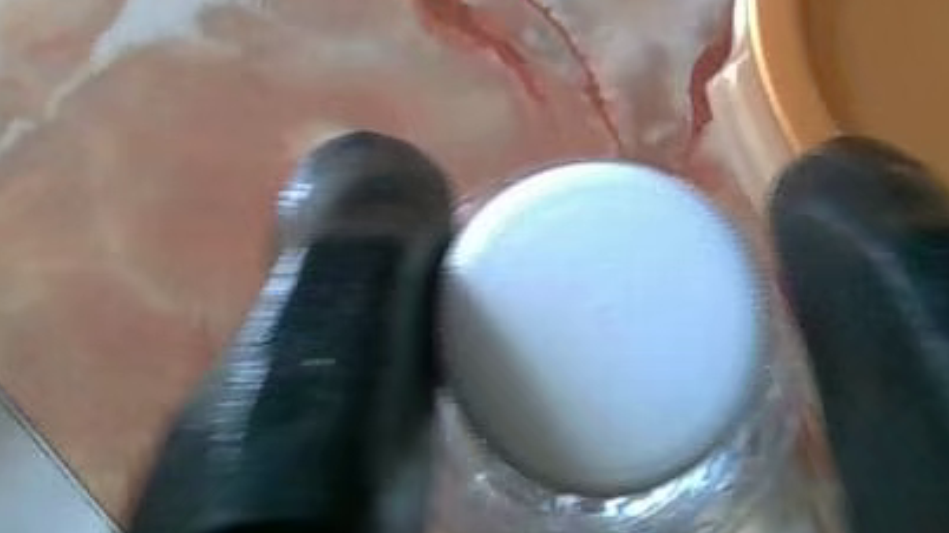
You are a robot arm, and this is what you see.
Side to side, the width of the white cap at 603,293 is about 2.7cm.
